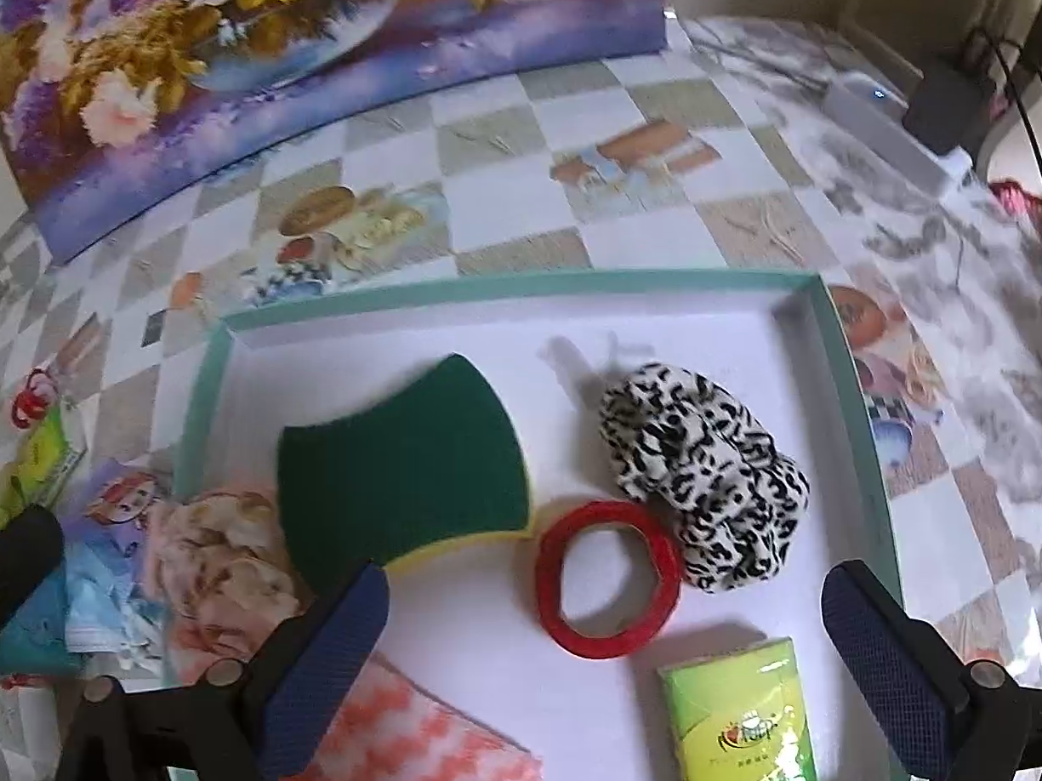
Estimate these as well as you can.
I want to know how far the green sponge at x=423, y=470 is from the tray at x=546, y=336. No need to be exact.
Straight line: 0.09m.
What would you say the width of the red tape roll at x=602, y=513 is? No need to be exact.
roughly 0.05m
Which is further off, the tray at x=546, y=336 or the green sponge at x=423, y=470?
The tray is further.
